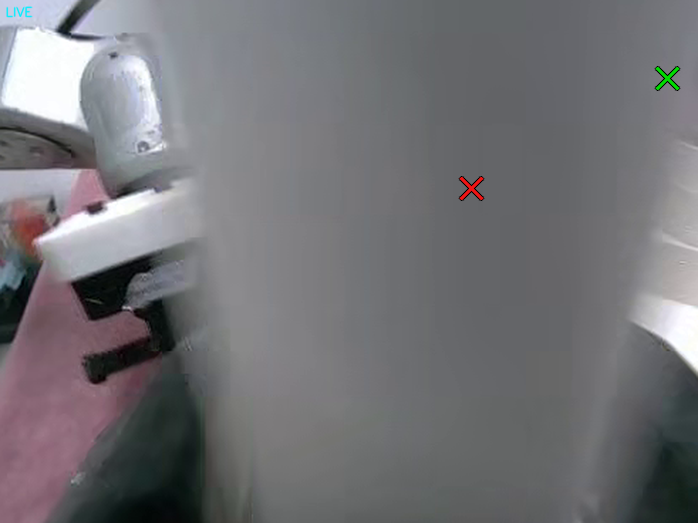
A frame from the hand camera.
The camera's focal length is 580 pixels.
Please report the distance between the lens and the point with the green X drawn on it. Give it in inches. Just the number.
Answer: 2.0
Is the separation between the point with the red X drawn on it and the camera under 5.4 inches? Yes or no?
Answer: yes
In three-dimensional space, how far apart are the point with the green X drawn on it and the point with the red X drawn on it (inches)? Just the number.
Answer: 0.8
